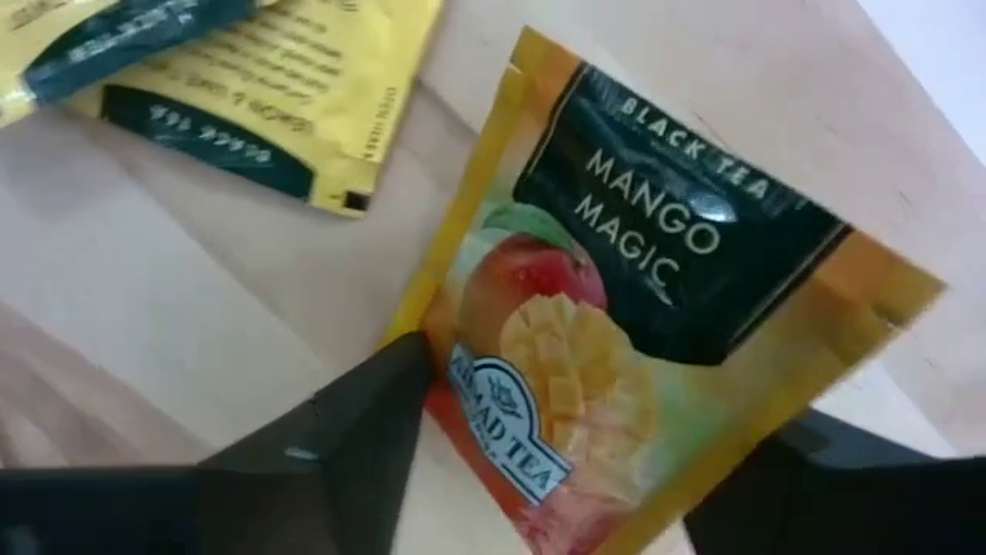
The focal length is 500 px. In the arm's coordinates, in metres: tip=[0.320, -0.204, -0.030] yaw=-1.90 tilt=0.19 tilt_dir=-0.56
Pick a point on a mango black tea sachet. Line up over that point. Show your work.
Mango black tea sachet: pixel (655, 333)
Where the gripper would land: (538, 360)
Offset right in the image ≈ 0.008 m
Offset up in the image ≈ 0.020 m
Image right, in the arm's axes = (cos(yaw), sin(yaw)) = (cos(-1.90), sin(-1.90)) = (-0.323, -0.946)
Image up, in the arm's axes = (-sin(yaw), cos(yaw)) = (0.946, -0.323)
Move = offset right × image right + offset up × image up = 0.008 × (-0.323, -0.946) + 0.020 × (0.946, -0.323) = (0.016, -0.014) m
Target = tip + move = (0.320, -0.204) + (0.016, -0.014) = (0.336, -0.218) m
Length of the move = √(0.016² + (-0.014)²) = 0.021 m
Lined up to begin with (within 0.02 m)? 0.021 ≥ 0.02, so no
